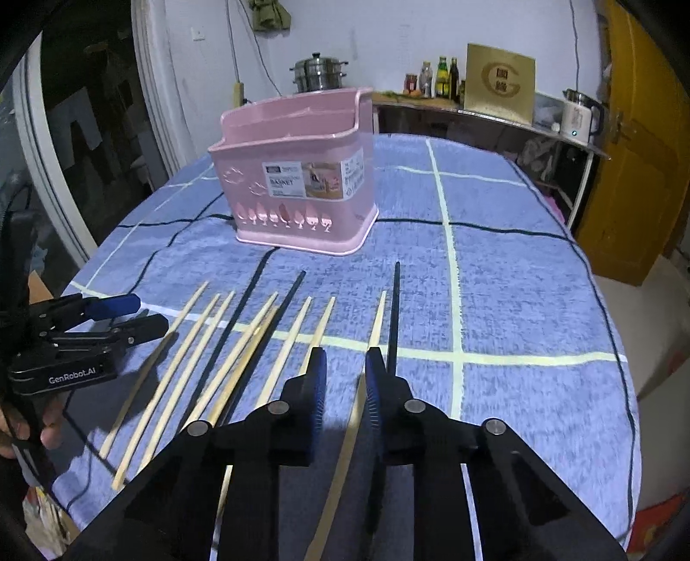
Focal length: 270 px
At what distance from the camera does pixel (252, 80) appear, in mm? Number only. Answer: 1086
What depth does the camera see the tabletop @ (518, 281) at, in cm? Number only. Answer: 19.5
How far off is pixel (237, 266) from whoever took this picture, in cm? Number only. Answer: 24.0
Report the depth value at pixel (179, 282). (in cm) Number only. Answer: 23.8
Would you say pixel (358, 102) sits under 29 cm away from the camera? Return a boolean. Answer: true
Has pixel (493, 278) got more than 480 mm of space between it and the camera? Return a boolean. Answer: false
